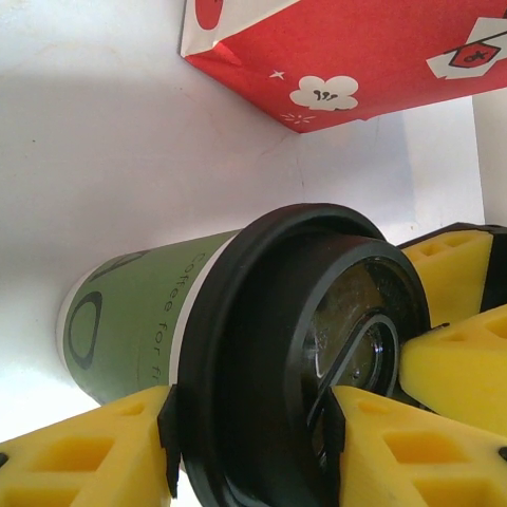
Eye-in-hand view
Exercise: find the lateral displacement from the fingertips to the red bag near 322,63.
3.4 cm to the right.

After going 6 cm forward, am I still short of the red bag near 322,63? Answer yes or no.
Yes.

